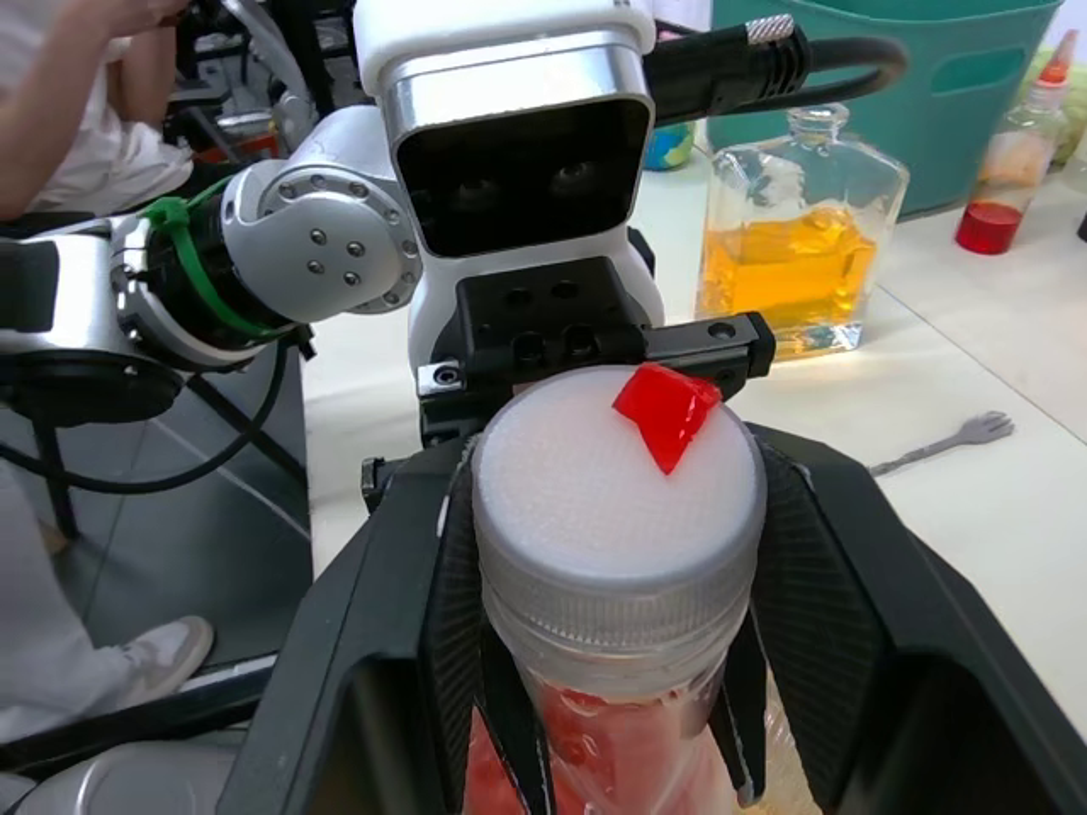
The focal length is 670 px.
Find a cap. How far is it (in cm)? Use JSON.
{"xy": [617, 564], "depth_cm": 7.5}
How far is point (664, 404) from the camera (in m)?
0.087
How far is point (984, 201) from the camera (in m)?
0.490
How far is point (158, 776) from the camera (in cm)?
33.4
